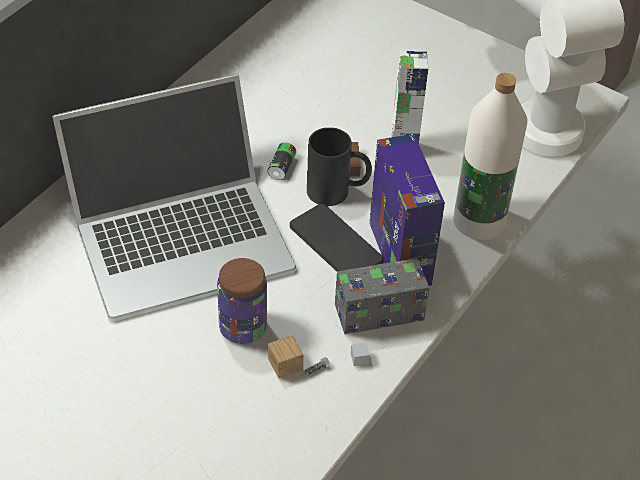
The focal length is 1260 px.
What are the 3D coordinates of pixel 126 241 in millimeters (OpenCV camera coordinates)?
(-312, 2, 2036)

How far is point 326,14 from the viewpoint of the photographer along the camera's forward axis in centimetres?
245.8

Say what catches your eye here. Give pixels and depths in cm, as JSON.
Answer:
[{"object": "mug", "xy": [332, 166], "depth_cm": 205.0}, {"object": "phone", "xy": [334, 239], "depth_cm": 206.0}]

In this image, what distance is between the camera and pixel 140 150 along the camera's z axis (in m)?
2.048

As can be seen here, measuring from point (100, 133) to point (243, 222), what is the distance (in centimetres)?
27.2

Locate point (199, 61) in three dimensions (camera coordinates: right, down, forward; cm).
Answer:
(-22.5, -33.3, 235.3)

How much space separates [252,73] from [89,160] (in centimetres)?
43.5

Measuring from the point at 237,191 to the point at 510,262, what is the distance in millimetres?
1186

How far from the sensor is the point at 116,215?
207.3 cm

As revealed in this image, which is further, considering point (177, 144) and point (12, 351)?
point (177, 144)

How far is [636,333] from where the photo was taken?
9.816 ft

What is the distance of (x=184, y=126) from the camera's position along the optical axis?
2.060 metres

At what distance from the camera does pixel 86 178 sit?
6.672ft

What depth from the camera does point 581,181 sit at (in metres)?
3.320

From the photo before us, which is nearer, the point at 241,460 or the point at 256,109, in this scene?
the point at 241,460

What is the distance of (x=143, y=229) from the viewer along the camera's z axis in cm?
205.6

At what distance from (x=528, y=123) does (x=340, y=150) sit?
0.355 m

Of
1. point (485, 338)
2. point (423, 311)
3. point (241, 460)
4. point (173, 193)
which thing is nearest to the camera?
point (241, 460)
